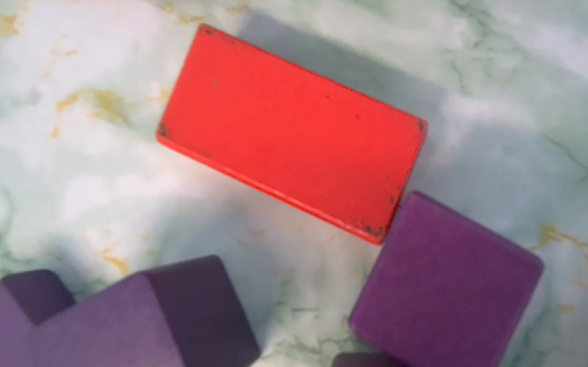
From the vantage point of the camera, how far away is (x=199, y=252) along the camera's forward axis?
0.400 ft

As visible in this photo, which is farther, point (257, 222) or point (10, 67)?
point (10, 67)

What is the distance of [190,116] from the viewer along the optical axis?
10.9 centimetres

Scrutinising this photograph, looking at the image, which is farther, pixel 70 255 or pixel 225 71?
pixel 70 255

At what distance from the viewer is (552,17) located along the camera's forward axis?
10.0cm

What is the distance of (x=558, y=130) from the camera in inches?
3.83

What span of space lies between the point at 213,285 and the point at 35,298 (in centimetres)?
4.7

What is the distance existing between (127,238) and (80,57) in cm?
5.1

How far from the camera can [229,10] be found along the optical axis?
0.124m

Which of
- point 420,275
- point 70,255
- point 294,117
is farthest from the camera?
point 70,255

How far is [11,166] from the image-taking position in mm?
139

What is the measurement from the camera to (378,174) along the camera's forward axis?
0.311 feet

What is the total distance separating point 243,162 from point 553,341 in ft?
0.294

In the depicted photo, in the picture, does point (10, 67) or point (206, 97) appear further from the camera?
point (10, 67)

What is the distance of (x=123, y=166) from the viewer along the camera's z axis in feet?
0.425

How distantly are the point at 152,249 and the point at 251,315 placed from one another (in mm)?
33

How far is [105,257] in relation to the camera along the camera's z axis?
12.9 centimetres

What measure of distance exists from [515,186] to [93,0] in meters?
0.130

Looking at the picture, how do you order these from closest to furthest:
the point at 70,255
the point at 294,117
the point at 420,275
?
1. the point at 420,275
2. the point at 294,117
3. the point at 70,255

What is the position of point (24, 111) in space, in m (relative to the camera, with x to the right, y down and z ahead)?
(-0.076, -0.019, 0.139)

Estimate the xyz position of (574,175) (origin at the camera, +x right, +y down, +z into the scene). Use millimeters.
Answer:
(73, -2, 95)

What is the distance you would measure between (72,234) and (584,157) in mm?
143

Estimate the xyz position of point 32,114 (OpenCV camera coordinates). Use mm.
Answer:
(-73, -18, 138)
